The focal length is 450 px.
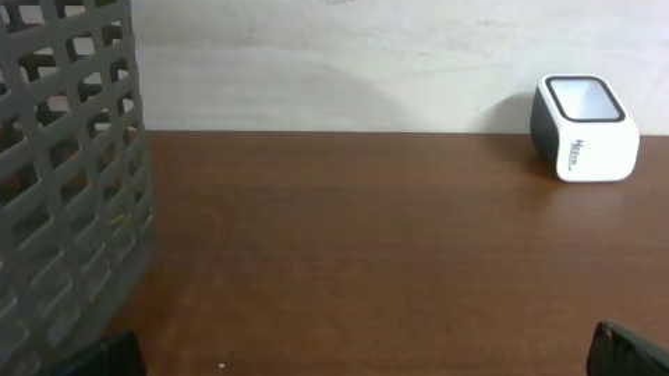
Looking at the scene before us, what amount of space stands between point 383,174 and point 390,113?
131 millimetres

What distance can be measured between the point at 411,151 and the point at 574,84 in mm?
211

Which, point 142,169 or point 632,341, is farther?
point 142,169

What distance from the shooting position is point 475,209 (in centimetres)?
45.1

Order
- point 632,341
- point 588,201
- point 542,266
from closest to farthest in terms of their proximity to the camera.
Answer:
1. point 632,341
2. point 542,266
3. point 588,201

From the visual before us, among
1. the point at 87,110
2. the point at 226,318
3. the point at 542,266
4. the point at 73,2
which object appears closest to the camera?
the point at 73,2

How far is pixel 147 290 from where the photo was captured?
36.6 centimetres

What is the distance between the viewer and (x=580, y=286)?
348 millimetres

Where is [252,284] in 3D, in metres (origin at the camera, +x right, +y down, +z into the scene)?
(-0.064, 0.077, 0.366)

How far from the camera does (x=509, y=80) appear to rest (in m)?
0.578

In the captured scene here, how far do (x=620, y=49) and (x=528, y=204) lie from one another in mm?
268

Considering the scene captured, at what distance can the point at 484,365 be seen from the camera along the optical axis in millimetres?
288

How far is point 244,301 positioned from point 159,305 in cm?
6.3

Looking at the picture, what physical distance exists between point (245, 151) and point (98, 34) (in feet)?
1.030

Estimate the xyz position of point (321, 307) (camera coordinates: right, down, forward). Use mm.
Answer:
(-9, 90, 343)

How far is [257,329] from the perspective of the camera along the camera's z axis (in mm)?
326

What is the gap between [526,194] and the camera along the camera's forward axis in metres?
0.472

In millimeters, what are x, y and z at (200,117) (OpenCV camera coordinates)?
(-184, -97, 639)

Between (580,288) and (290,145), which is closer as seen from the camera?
(580,288)

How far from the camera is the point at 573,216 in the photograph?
1.426 ft

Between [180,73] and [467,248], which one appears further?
[180,73]

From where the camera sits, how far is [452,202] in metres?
0.463

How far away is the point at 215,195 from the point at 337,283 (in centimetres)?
19.4
